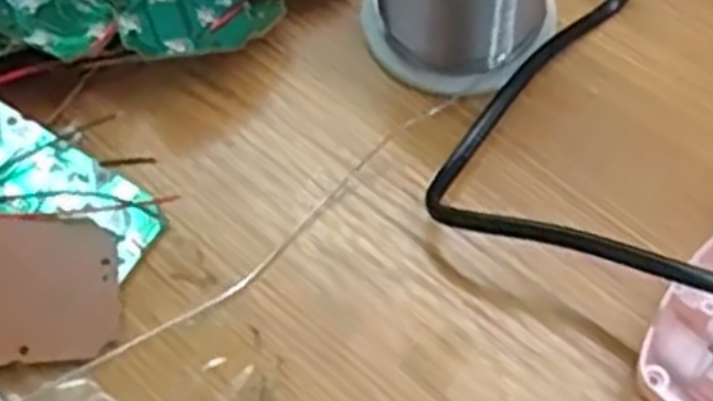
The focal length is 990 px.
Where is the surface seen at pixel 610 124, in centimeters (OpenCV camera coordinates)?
(8.0, -2.4, 30.6)

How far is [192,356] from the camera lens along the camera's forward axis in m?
0.27

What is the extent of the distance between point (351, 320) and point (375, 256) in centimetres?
2.0

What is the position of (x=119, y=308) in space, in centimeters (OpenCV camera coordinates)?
(-6.2, 2.8, 27.5)

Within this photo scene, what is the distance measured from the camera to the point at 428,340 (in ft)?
0.88

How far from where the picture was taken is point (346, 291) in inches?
10.90

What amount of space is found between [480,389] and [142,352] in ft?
0.29

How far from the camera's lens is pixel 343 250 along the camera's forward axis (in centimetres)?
28.3

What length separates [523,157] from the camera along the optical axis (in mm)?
295

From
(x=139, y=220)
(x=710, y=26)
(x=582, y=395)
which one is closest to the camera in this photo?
(x=582, y=395)

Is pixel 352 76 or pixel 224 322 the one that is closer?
pixel 224 322

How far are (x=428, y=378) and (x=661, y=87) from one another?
12.3cm

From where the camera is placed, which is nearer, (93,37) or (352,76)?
(93,37)

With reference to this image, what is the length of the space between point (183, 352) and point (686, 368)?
0.13m

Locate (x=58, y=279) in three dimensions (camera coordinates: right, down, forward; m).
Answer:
(-0.077, 0.020, 0.273)

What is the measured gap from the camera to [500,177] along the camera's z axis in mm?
290

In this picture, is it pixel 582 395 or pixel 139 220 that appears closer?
pixel 582 395

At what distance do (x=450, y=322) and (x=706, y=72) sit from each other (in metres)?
0.12

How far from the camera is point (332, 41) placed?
12.84 inches

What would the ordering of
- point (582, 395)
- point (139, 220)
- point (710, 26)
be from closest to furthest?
point (582, 395) < point (139, 220) < point (710, 26)

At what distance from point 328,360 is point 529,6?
4.82 inches

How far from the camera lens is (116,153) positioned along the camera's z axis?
300 millimetres

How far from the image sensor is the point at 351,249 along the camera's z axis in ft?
0.93
